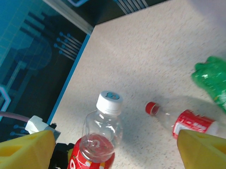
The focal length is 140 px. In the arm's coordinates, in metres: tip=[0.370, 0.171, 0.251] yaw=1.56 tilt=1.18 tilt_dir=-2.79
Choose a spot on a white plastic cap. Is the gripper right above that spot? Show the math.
White plastic cap: pixel (109, 102)
Where the gripper would land: (203, 160)
Gap right in the picture ≈ -0.040 m
Gap up in the picture ≈ 0.053 m
Picture right, in the arm's axes = (cos(yaw), sin(yaw)) = (cos(1.56), sin(1.56)) = (0.011, 1.000)
Picture up, in the arm's axes = (-sin(yaw), cos(yaw)) = (-1.000, 0.011)
Move = gap right × picture right + gap up × picture up = -0.040 × (0.011, 1.000) + 0.053 × (-1.000, 0.011) = (-0.053, -0.039) m
New position = tip + move = (0.370, 0.171) + (-0.053, -0.039) = (0.317, 0.132) m
Length of the move = √((-0.053)² + (-0.039)²) = 0.066 m
Lined up (within 0.02 m)? 0.066 ≥ 0.02, so no
